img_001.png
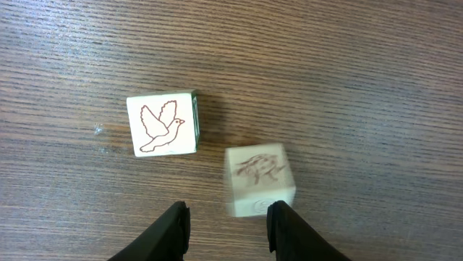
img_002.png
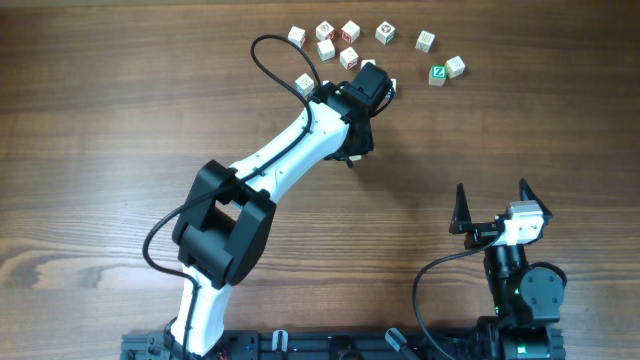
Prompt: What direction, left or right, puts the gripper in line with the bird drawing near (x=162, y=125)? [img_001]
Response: left

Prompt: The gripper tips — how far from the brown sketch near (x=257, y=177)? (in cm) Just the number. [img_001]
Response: 3.3

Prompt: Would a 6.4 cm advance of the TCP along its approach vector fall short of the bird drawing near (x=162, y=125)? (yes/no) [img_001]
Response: no

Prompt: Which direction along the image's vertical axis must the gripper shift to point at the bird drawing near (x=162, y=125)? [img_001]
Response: up

